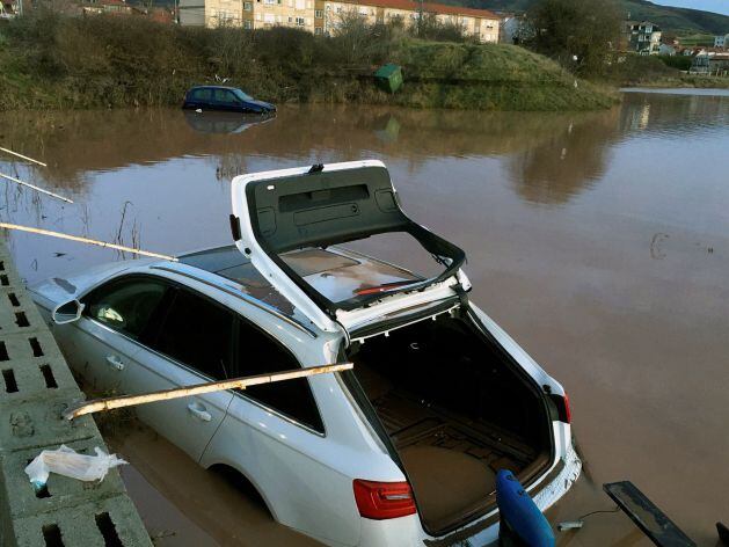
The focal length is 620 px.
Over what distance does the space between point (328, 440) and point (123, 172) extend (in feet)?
39.5

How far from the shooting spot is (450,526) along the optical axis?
3027mm

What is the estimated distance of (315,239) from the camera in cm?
363

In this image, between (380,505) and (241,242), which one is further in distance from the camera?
(241,242)

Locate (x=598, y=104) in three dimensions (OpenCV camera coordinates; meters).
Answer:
(13.89, -10.00, 36.99)

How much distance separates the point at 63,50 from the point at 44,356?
88.9 feet

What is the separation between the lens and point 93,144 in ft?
55.6

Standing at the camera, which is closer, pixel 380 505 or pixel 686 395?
pixel 380 505

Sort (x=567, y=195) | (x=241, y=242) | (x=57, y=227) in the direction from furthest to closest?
(x=567, y=195), (x=57, y=227), (x=241, y=242)

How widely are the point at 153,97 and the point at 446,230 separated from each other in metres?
22.3

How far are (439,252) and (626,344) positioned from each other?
11.2 ft

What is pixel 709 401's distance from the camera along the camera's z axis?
5.22m

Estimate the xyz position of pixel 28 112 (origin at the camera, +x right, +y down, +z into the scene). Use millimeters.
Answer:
(-12452, -5947, 23121)

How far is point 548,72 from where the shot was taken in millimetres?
38802

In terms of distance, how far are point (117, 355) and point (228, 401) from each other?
46.8 inches

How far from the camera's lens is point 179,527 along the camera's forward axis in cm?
355

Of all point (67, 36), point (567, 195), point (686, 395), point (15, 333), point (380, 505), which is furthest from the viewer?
point (67, 36)

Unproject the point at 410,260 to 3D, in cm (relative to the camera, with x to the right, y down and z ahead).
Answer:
(63, -18, 851)

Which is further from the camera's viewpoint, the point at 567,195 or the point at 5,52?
the point at 5,52

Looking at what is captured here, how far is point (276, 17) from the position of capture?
228 ft

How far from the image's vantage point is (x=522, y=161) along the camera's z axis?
17.9 meters

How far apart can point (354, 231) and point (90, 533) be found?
6.92ft

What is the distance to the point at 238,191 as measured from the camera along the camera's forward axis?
3.41m
